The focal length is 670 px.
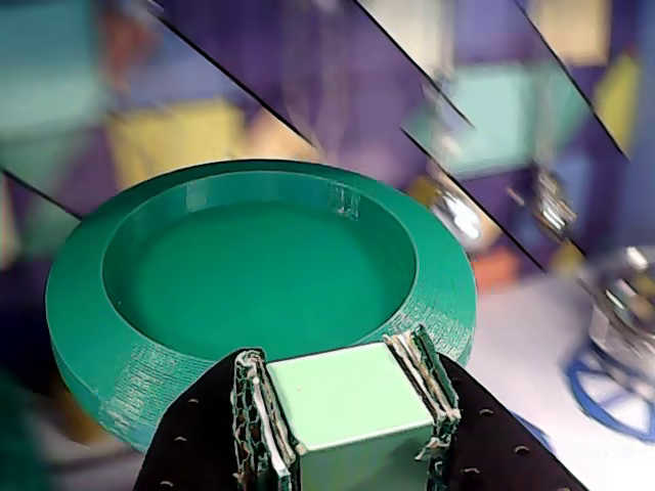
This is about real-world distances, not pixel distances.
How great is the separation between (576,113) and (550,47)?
2.20 inches

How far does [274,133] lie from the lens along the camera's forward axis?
0.366m

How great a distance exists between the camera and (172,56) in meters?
0.325

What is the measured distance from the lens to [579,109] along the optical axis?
0.448 m

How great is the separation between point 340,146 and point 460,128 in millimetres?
81

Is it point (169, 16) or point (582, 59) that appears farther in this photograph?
point (582, 59)

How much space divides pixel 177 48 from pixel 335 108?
3.68 inches

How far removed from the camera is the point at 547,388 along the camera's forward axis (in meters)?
0.359

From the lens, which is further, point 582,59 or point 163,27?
point 582,59

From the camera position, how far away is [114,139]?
32.8 centimetres

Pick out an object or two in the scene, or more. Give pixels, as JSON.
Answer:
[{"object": "pale green square knob", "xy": [348, 395]}, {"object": "lid", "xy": [256, 262]}]

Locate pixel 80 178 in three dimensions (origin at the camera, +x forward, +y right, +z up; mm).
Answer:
(328, -135, 32)

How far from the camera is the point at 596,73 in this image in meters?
0.440

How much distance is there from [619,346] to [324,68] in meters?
0.221

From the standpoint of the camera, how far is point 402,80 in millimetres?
383

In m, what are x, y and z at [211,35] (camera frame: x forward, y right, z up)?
(0.327, -0.069, 0.103)

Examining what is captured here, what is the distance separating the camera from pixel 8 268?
1.080 feet
